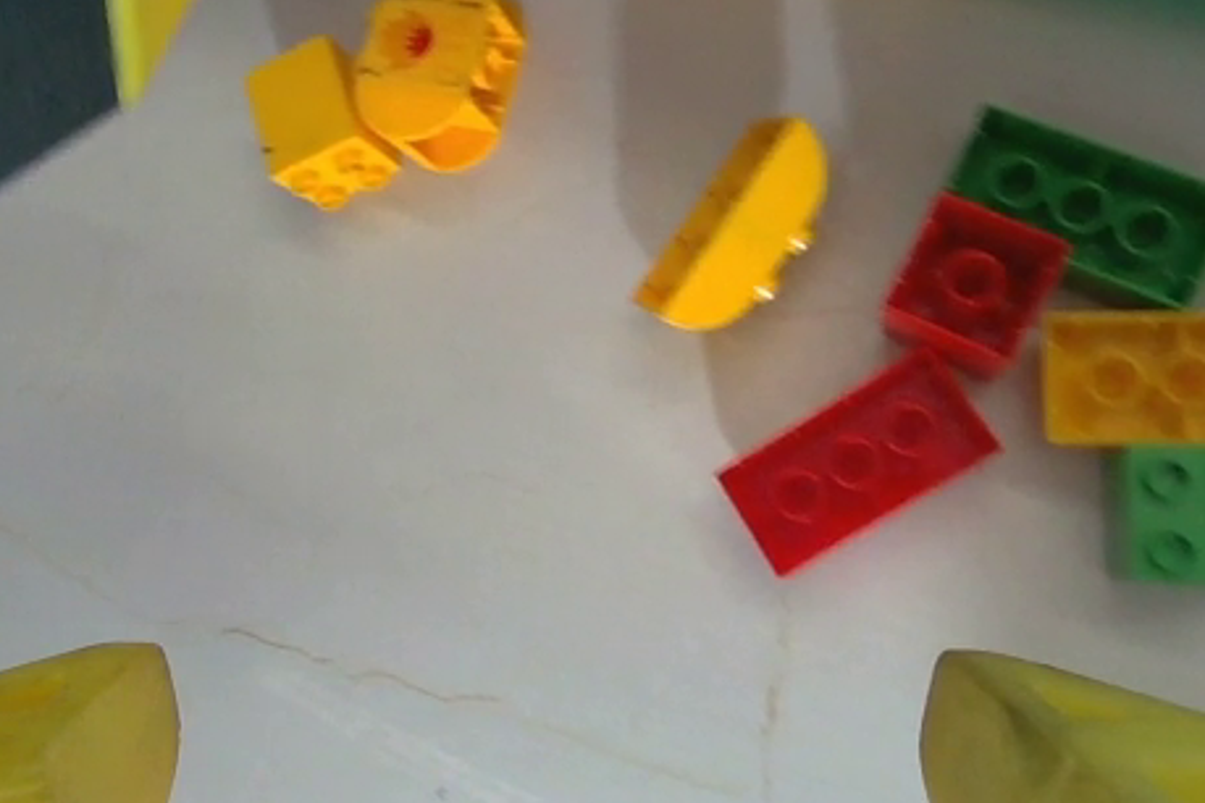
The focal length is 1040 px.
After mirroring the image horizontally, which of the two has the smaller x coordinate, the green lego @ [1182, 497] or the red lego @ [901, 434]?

The green lego

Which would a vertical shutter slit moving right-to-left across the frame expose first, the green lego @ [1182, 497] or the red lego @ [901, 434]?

The green lego

